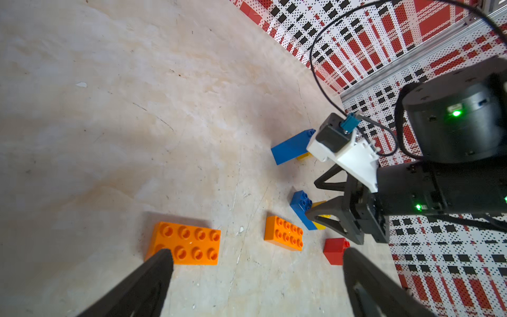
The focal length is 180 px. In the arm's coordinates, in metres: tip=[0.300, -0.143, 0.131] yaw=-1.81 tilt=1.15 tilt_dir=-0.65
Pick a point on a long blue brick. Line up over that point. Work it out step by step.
Long blue brick: at (292, 147)
Spot straight below the gripper: (183, 260)
Error right in the picture ≈ 0.144 m
Error up in the picture ≈ 0.159 m
Picture right, in the arm's axes = (cos(yaw), sin(yaw)) = (cos(-1.81), sin(-1.81)) = (-0.237, -0.972)
Picture up, in the arm's axes = (-sin(yaw), cos(yaw)) = (0.972, -0.237)
Move = error right · picture right + error up · picture up = 0.144 · (-0.237, -0.972) + 0.159 · (0.972, -0.237) = (0.120, -0.178) m
Goal = tip + move = (0.300, -0.143) + (0.120, -0.178) = (0.420, -0.321) m
Distance to move = √(0.120² + (-0.178)²) = 0.215 m
Lined up already (within 0.02 m)? 0.215 ≥ 0.02, so no
